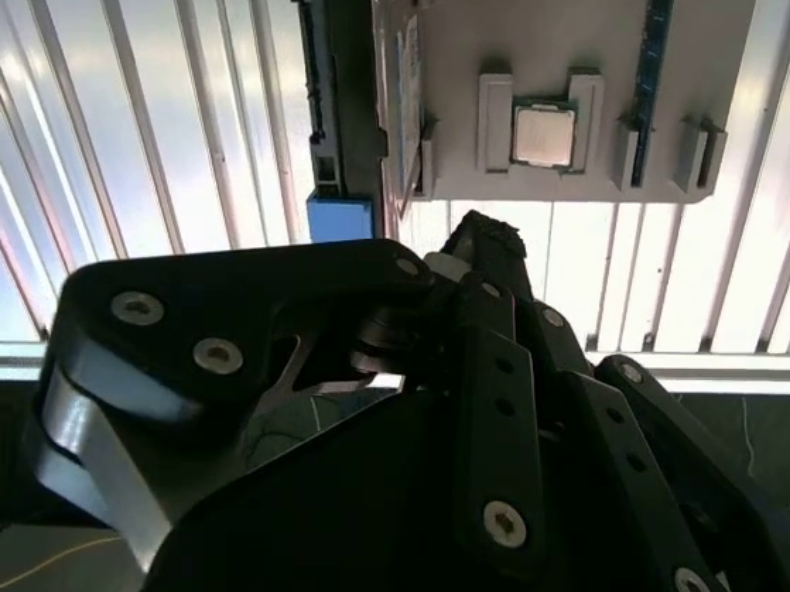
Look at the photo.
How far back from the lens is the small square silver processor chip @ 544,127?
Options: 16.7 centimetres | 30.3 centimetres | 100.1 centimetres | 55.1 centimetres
30.3 centimetres
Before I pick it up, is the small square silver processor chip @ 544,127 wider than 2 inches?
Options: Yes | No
No
